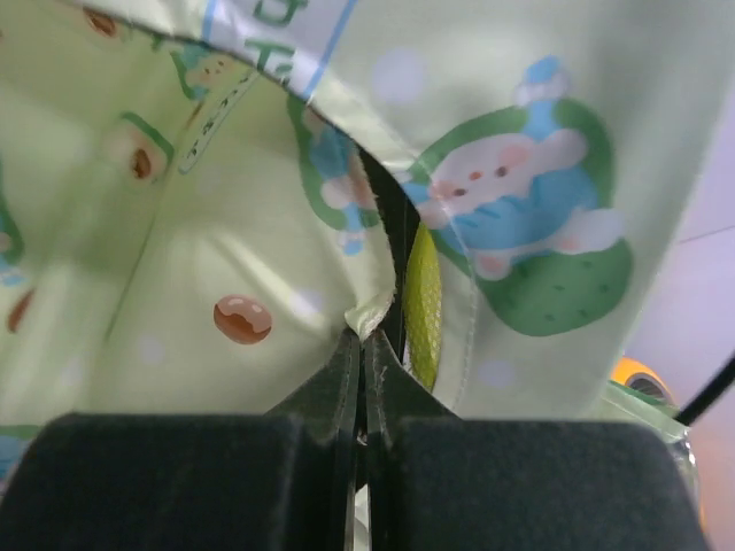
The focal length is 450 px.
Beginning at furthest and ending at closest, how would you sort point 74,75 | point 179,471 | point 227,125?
1. point 74,75
2. point 227,125
3. point 179,471

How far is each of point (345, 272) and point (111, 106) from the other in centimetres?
14.2

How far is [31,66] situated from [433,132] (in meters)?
0.178

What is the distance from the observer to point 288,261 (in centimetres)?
13.2

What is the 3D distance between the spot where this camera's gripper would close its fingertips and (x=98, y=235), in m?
0.116

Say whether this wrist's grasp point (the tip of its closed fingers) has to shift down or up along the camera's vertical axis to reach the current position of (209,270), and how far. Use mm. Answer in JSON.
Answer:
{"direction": "up", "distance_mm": 22}

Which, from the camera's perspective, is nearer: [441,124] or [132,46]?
[441,124]

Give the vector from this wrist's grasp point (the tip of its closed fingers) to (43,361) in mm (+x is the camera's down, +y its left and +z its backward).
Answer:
(10, 118, -14)

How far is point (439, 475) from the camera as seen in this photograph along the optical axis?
0.032 meters

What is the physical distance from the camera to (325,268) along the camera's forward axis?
131 mm

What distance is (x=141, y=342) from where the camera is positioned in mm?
146

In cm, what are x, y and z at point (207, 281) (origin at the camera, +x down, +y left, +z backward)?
(0.0, 4.8, -13.5)

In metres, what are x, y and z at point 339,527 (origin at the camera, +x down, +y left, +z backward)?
(0.036, 0.004, -0.065)

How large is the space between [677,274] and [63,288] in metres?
0.610

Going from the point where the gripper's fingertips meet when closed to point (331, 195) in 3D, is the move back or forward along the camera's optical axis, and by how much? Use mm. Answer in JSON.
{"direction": "back", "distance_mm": 26}

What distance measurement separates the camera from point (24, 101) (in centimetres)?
17.7

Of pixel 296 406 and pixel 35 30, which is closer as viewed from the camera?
pixel 296 406

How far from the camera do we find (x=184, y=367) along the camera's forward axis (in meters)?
0.144

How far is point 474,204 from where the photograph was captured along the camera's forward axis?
4.03 inches

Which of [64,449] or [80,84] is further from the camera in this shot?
[80,84]

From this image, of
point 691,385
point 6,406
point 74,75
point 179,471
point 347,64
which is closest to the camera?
point 179,471

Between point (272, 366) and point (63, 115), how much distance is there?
14.2 cm

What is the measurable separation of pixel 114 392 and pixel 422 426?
6.05 inches

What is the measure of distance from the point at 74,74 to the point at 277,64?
0.524 feet

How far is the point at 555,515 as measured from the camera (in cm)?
3.0

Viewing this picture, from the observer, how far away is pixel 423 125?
9.2 cm

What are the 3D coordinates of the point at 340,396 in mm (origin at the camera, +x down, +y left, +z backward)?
(23, 5, -89)
